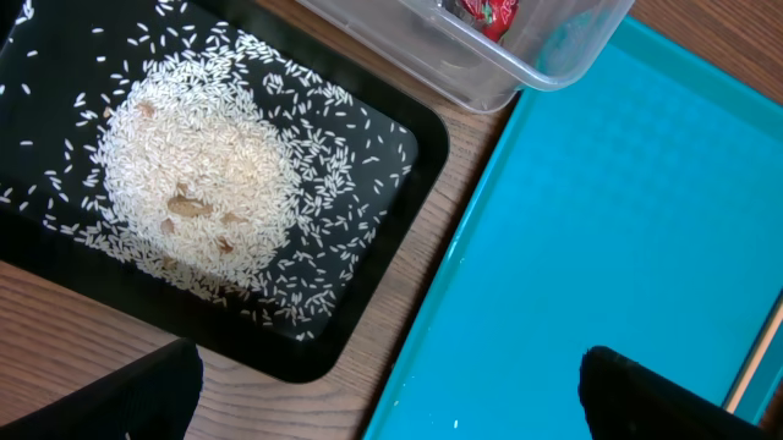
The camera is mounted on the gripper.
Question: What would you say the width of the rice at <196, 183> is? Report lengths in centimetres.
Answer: 12.5 centimetres

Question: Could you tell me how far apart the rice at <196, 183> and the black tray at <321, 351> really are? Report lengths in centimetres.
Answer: 13.6 centimetres

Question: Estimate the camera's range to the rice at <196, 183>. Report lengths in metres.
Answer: 0.251 metres

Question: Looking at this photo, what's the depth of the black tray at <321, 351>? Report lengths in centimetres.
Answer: 26.8 centimetres

